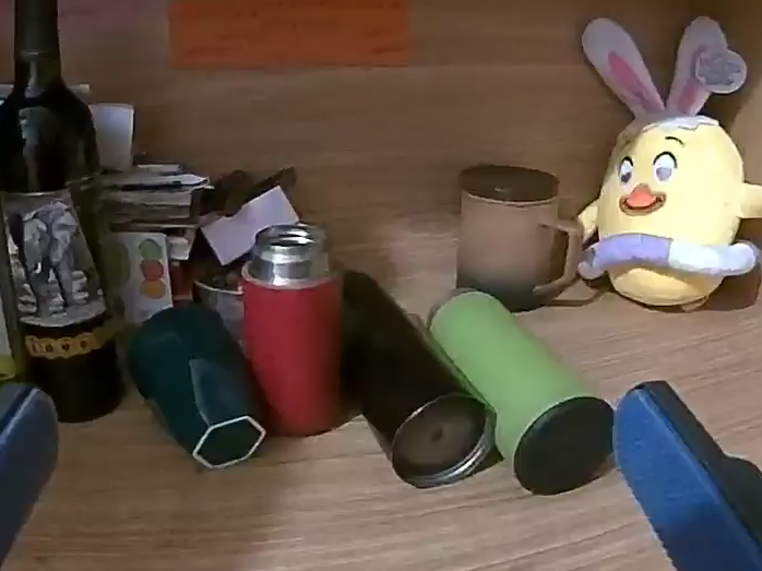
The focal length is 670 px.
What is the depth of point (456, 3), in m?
0.591
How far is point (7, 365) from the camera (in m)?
0.419
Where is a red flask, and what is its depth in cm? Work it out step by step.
Location: (292, 297)
Opposite edges: (244, 330), (340, 328)
Size in the image = √((340 - 244)² + (330 - 328)²) = 96 px
True size ≈ 5.8 cm
Depth = focal length · true size / size in the image = 670 · 5.8 / 96 = 40.5 cm
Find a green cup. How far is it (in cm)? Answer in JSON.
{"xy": [552, 425], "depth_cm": 33.2}
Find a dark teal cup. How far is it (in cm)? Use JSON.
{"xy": [188, 366], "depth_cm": 38.3}
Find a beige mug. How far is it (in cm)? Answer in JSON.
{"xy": [510, 223], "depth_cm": 55.7}
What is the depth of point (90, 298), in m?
0.400
